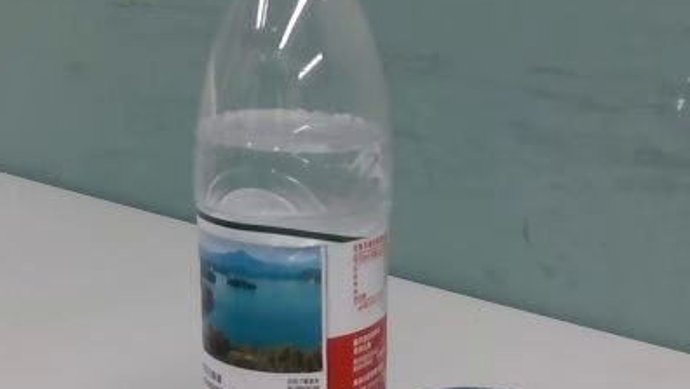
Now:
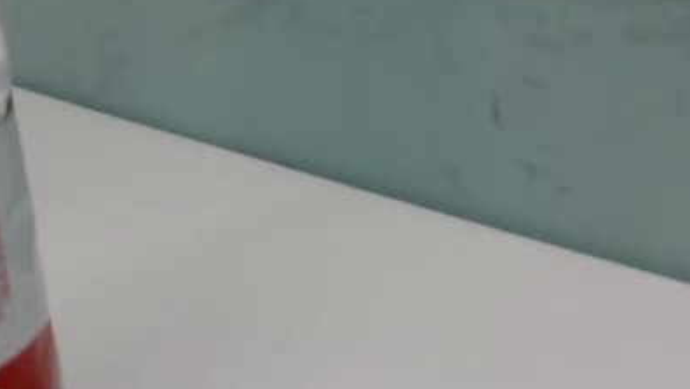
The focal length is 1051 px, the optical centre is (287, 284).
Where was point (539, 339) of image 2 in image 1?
[567, 374]
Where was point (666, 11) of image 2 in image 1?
[642, 171]
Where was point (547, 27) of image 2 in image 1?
[563, 178]
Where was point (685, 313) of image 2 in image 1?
[658, 362]
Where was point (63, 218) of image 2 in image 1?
hidden
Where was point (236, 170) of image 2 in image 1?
hidden
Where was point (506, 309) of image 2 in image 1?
[542, 357]
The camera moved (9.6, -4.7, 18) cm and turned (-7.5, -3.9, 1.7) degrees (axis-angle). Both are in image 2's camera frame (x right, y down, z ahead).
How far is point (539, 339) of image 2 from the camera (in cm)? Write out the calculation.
Same point in image 1: (567, 374)
Lens distortion: small
With the camera's turn undone = (567, 374) rotated by (7.5, 3.9, -1.7) degrees = (645, 227)
Parallax in y = 227 - 339 = -112 px
Pixels from centre = 227 - 284 = -57 px
Depth = (focal length * move down - pixels from centre * move ahead) / parallax = (1051 * (-4.7) - (-57) * 18) / (-112) = (-4939.7 - (-1026)) / (-112) = -3913.7 / (-112) = 34.9 cm
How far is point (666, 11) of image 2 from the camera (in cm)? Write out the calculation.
Same point in image 1: (642, 171)
Lens distortion: small
With the camera's turn undone = (642, 171) rotated by (7.5, 3.9, -1.7) degrees = (728, 12)
Parallax in x = 728 - 666 = 62 px
Pixels from centre = 728 - 287 = 441 px
Depth = (focal length * move right - pixels from centre * move ahead) / parallax = (1051 * 9.6 - 441 * 18) / 62 = (10089.6 - 7938) / 62 = 2151.6 / 62 = 34.7 cm
